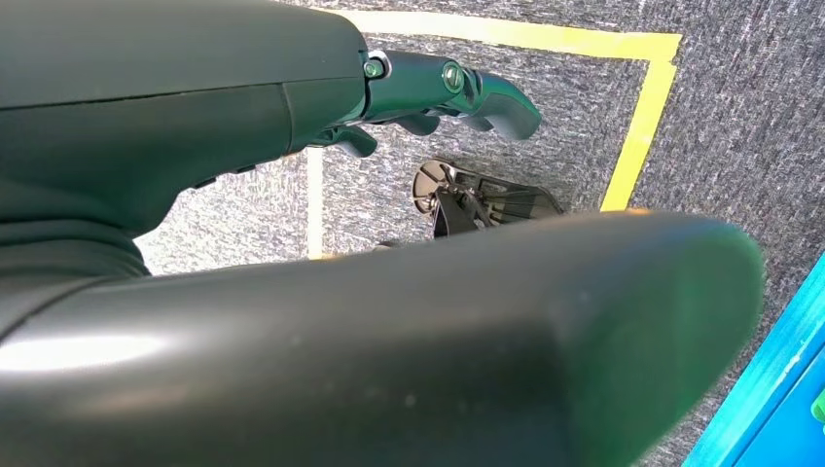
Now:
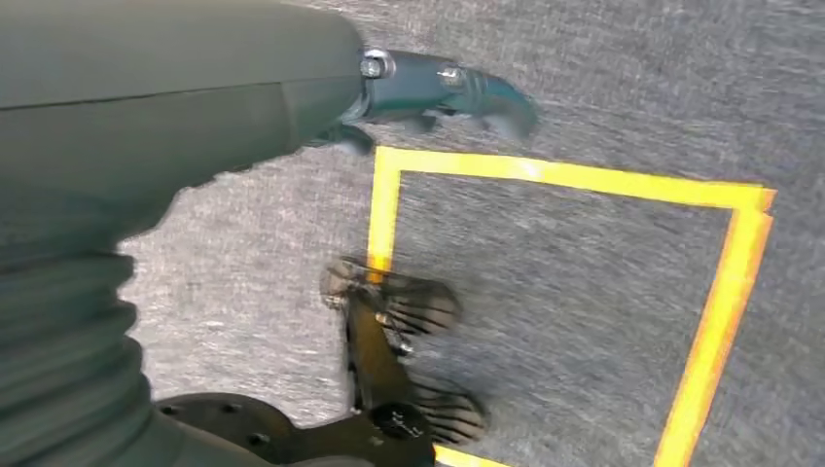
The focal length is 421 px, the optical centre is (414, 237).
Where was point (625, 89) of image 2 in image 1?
out of view
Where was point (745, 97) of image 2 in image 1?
out of view
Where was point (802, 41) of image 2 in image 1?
out of view
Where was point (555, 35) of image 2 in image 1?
out of view
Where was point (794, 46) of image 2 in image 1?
out of view
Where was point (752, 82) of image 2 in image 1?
out of view
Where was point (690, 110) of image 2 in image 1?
out of view
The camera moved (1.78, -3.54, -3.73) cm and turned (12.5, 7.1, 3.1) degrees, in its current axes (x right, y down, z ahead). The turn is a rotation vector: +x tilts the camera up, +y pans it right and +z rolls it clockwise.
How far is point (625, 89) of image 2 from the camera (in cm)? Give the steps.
In image 1: out of view, so can't triangulate
Estimated depth ~ 42.1 cm
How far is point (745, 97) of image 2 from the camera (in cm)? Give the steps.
In image 1: out of view, so can't triangulate
Estimated depth ~ 39.7 cm
